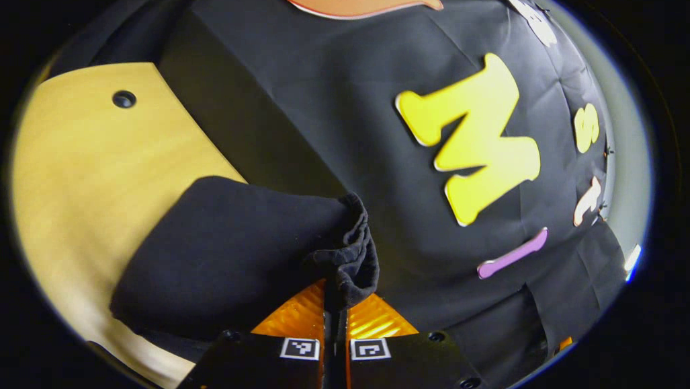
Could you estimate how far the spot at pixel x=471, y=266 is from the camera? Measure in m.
0.494 metres
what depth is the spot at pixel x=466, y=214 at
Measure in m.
0.394 metres
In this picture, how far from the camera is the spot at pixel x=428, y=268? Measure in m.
0.494 metres
